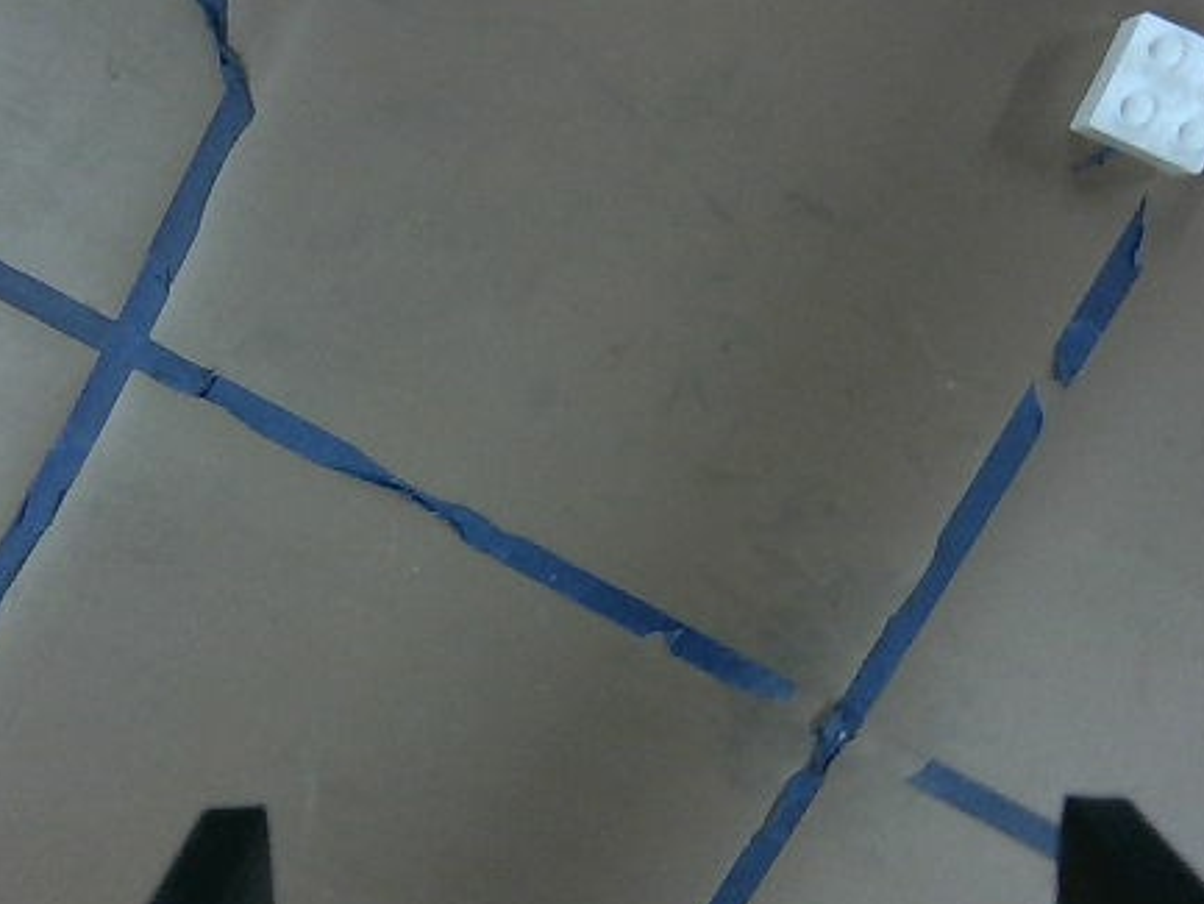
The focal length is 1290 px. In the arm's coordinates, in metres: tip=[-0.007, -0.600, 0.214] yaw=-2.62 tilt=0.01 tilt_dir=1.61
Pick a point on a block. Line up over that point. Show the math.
Block: at (1163, 90)
Spot straight below the gripper: (611, 490)
Error right in the image: about 0.143 m
Error up in the image: about 0.108 m
Image right, in the arm's axes = (cos(yaw), sin(yaw)) = (cos(-2.62), sin(-2.62)) = (-0.867, -0.498)
Image up, in the arm's axes = (-sin(yaw), cos(yaw)) = (0.498, -0.867)
Move = error right * image right + error up * image up = 0.143 * (-0.867, -0.498) + 0.108 * (0.498, -0.867) = (-0.070, -0.165) m
New position = tip + move = (-0.007, -0.600) + (-0.070, -0.165) = (-0.077, -0.765) m
Distance to move = sqrt((-0.070)^2 + (-0.165)^2) = 0.179 m
Lined up before moving (within 0.02 m)? 0.179 >= 0.02, so no
